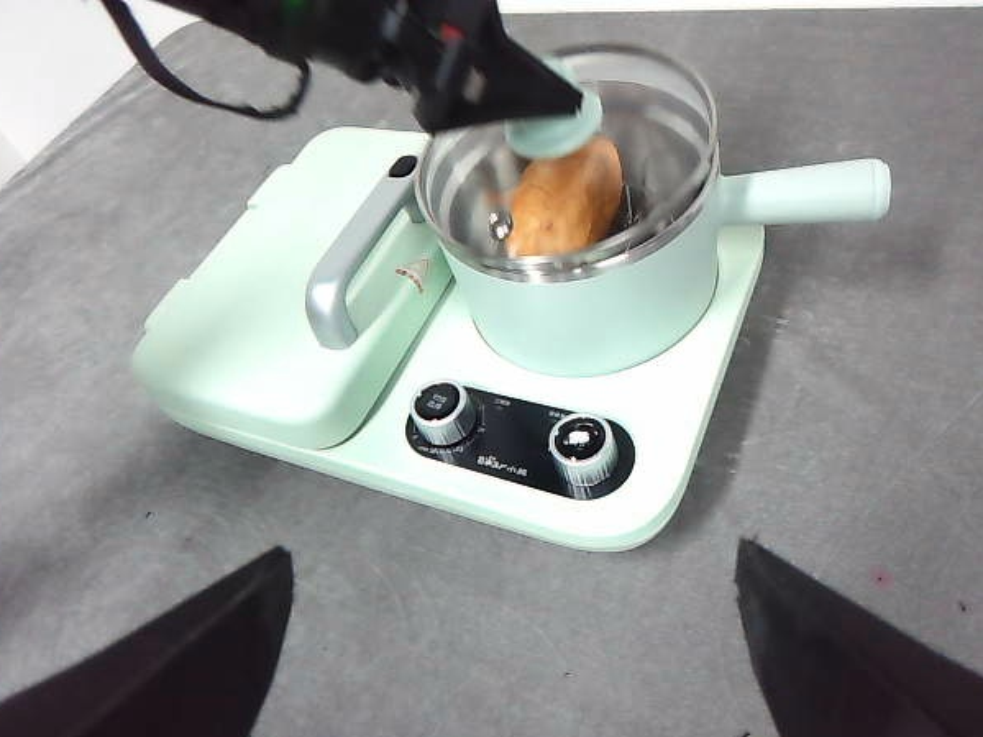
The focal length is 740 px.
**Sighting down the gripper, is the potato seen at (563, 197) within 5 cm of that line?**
Yep.

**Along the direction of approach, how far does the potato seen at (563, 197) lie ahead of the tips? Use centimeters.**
Around 29.6 cm.

